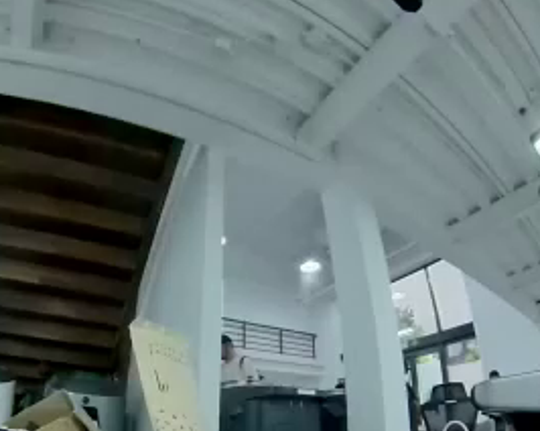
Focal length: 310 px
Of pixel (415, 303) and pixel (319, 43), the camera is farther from pixel (415, 303).
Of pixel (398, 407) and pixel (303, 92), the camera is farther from pixel (303, 92).
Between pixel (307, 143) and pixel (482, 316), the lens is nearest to pixel (307, 143).
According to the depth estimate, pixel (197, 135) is 1.87 meters from the camera.
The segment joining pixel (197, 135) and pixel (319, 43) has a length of 0.86 meters.
